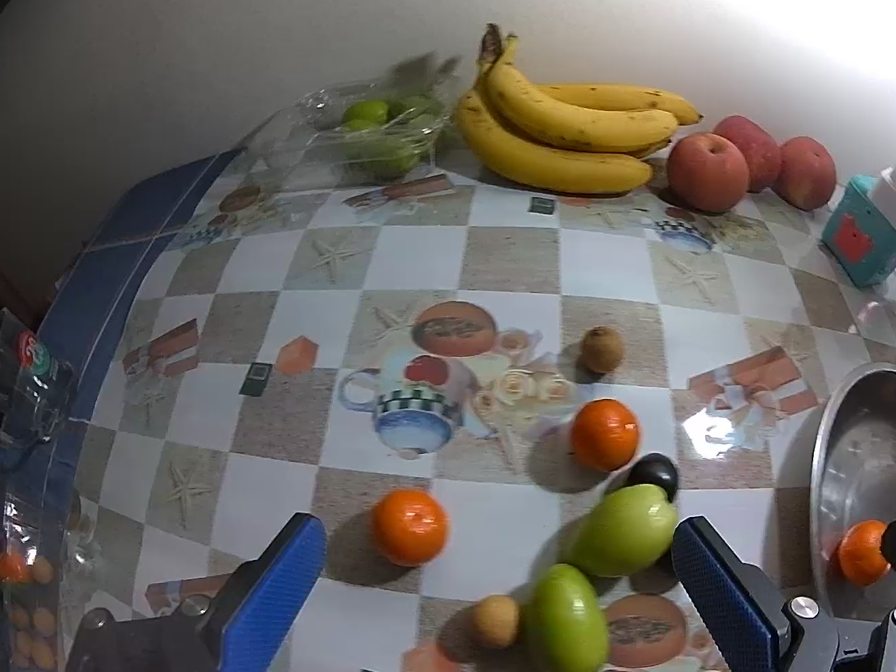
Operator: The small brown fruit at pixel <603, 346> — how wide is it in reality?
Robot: 24 millimetres
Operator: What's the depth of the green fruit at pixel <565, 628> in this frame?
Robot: 152 millimetres
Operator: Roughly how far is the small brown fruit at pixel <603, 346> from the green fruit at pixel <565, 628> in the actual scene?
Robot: 145 millimetres
